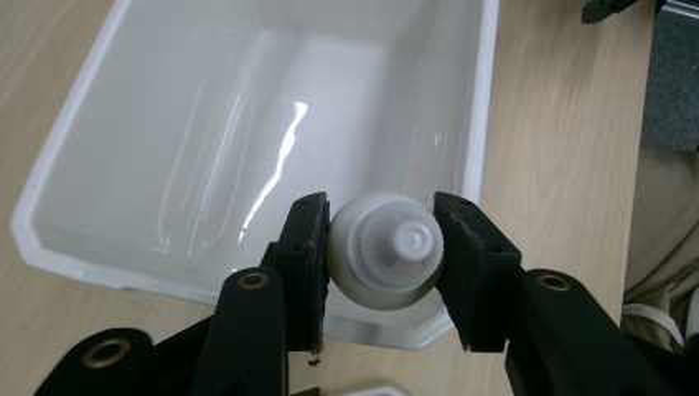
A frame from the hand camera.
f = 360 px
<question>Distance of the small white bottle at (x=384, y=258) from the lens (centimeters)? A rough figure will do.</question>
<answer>8 cm</answer>
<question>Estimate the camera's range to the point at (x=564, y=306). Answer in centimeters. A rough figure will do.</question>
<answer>6 cm</answer>
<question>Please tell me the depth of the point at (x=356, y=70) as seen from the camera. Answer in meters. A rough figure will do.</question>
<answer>0.31 m</answer>
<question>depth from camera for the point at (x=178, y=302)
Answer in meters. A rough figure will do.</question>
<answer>0.25 m</answer>
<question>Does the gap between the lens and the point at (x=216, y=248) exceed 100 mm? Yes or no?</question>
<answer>Yes</answer>
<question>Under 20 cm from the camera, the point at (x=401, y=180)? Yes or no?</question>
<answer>No</answer>
